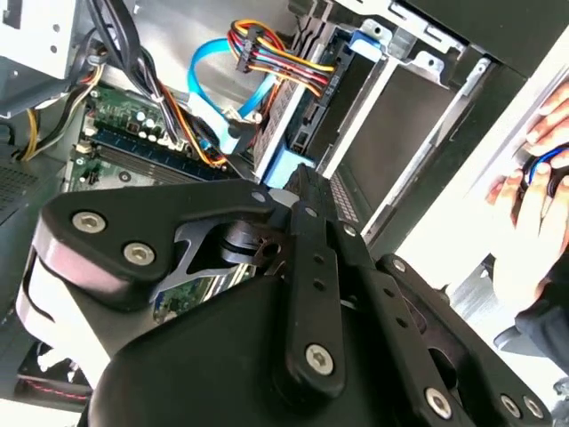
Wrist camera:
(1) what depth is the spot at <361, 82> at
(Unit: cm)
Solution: 19.9
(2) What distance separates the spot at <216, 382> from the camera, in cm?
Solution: 6.1
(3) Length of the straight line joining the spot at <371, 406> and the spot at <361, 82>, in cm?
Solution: 17.3
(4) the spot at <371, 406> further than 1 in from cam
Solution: Yes
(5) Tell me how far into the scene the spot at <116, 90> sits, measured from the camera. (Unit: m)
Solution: 0.324
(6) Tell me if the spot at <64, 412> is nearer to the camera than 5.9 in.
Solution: No
